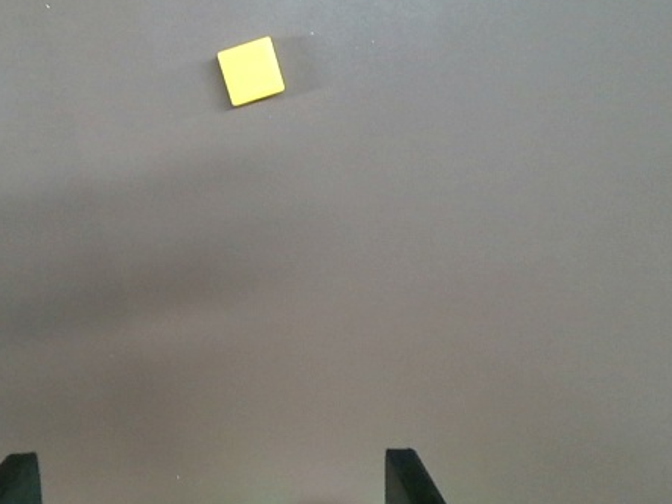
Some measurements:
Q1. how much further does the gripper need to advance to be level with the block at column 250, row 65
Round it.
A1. For the fingertips to be even with the block at column 250, row 65, the arm must advance 0.39 m.

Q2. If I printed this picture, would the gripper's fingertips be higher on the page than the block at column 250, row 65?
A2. No.

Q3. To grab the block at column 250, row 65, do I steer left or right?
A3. The block at column 250, row 65 lies to the gripper's right.

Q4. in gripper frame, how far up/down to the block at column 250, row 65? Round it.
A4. The TCP, moving up or down in the gripper frame to center on the block at column 250, row 65, needs to go 0.18 m up.

